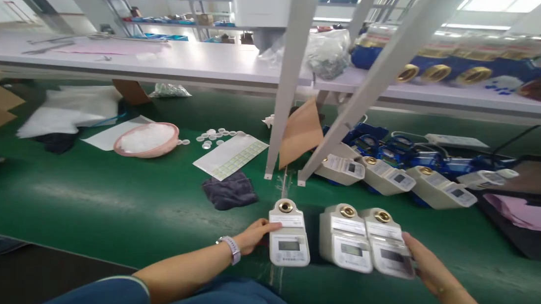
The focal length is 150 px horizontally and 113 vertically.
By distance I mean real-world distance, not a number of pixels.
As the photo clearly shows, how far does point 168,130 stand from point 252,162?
0.414m

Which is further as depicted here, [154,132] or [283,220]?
[154,132]

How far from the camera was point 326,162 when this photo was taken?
1.833 ft

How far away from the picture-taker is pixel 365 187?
2.043ft

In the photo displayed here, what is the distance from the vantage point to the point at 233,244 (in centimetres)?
34.8

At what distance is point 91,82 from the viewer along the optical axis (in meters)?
0.701

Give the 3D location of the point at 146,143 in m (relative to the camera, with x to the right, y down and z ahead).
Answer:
(-0.506, -0.049, 0.590)

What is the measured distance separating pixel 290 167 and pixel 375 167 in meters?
0.296

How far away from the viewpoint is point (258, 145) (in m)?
0.725

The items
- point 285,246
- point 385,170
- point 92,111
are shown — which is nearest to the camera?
point 285,246

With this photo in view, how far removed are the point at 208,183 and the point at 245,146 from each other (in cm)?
27.3

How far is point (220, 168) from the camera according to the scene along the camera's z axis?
0.624 m

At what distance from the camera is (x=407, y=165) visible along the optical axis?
643mm

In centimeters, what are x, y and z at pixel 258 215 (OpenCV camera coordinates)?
(-4.2, 28.0, 53.2)

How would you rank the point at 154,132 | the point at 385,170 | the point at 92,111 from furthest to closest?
the point at 92,111
the point at 154,132
the point at 385,170

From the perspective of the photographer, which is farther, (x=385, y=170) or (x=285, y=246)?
(x=385, y=170)

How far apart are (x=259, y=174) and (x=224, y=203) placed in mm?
190

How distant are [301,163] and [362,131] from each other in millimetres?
395

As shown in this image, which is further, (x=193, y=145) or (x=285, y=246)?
(x=193, y=145)

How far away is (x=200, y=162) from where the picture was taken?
0.642 meters

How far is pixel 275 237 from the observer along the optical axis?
0.380 metres

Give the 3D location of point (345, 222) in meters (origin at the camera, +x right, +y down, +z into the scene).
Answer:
(0.191, 0.239, 0.428)

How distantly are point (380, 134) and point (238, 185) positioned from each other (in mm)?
728
